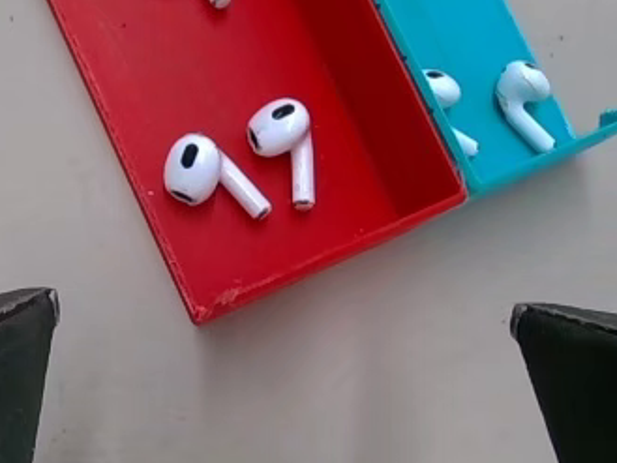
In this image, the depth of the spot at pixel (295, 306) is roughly 8.0 in.
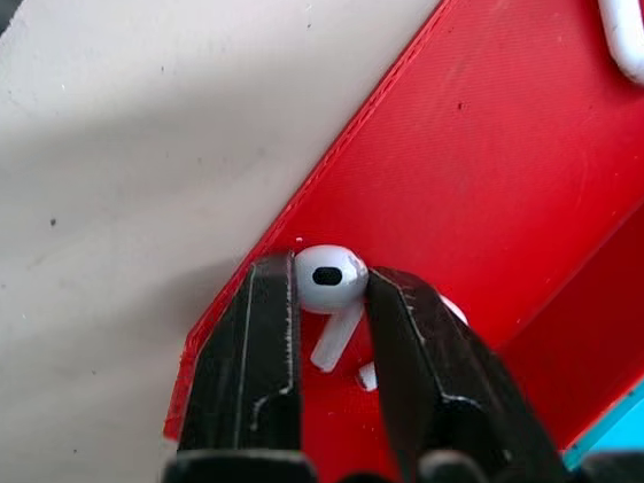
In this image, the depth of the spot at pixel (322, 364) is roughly 4.2 in.
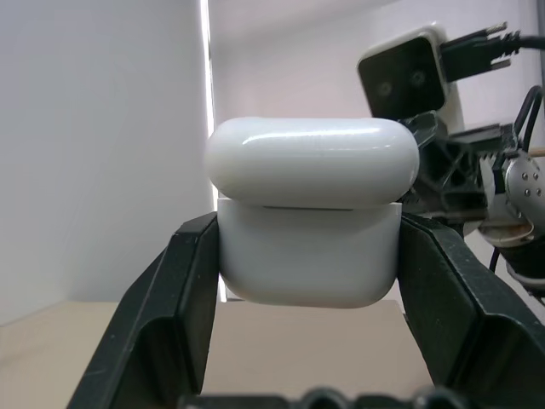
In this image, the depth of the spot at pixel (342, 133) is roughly 2.9 in.
